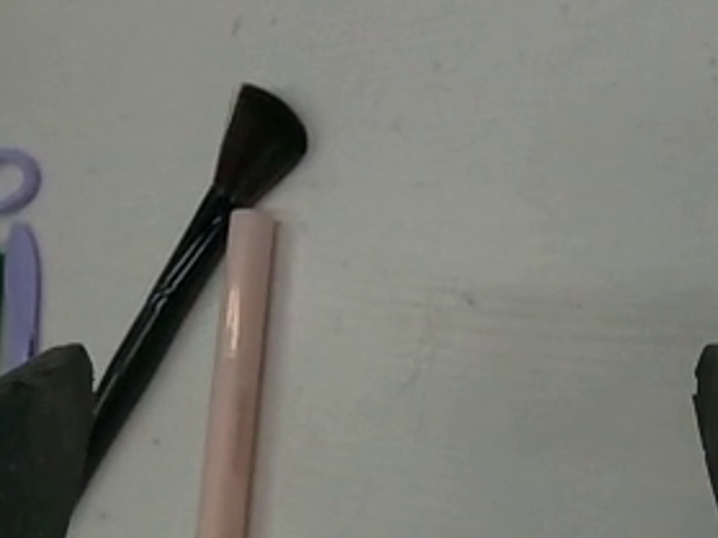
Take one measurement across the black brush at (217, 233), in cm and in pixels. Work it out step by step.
Real size ≈ 10.5 cm
Endpoints: (131, 414), (282, 101)
Size in the image = √((282 - 131)² + (414 - 101)²) = 348 px
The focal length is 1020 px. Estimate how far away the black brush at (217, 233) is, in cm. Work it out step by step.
Depth = focal length × real size / size in the image = 1020 × 10.5 / 348 = 30.8 cm
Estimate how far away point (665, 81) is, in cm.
25.2
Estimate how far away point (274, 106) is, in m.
0.300
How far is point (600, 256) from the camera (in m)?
0.248
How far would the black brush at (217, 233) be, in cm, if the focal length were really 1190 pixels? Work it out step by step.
Depth = focal length × real size / size in the image = 1190 × 10.5 / 348 = 35.9 cm
